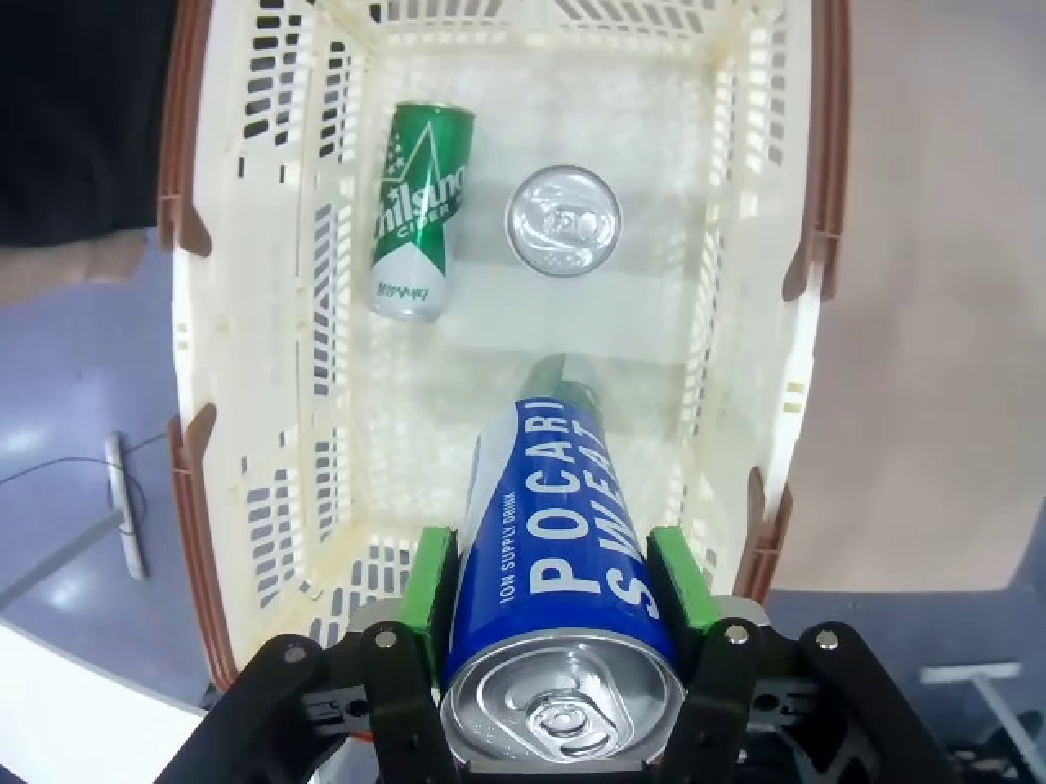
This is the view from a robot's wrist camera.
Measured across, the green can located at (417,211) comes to 4.4 centimetres.
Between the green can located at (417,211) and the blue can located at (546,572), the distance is 27.2 centimetres.
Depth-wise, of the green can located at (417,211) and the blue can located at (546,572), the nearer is the blue can.
